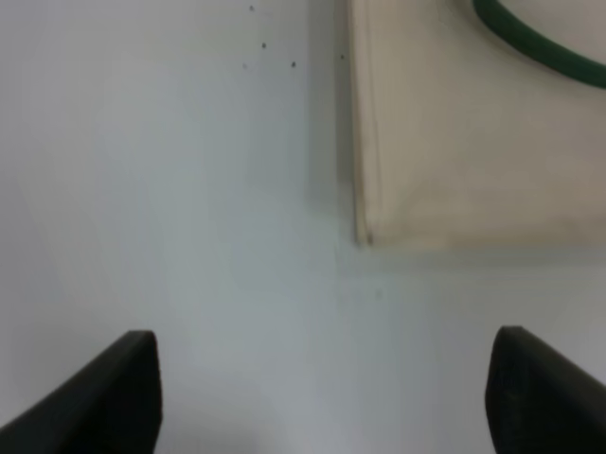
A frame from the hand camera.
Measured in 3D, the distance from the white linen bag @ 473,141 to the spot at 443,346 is 13.9 centimeters.
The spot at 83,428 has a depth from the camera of 8.8 centimeters.
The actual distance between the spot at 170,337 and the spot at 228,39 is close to 20.8 centimeters.
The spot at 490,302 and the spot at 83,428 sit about 34.5 centimeters from each other.
